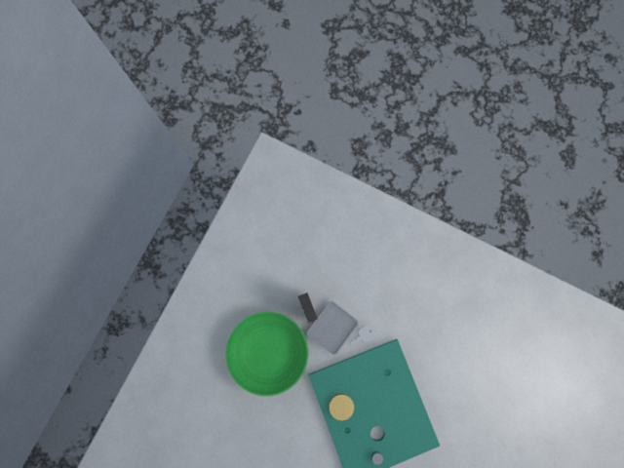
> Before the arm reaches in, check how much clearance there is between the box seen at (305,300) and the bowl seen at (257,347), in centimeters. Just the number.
1.5
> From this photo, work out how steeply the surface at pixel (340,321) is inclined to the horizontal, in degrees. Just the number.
0
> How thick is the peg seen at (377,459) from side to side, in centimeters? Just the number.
1.6
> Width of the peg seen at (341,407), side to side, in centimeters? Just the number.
3.8
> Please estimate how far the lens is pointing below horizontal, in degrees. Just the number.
81
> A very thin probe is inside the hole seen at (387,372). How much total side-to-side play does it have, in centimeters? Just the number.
1.1
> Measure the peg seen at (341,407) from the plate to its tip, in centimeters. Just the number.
0.8
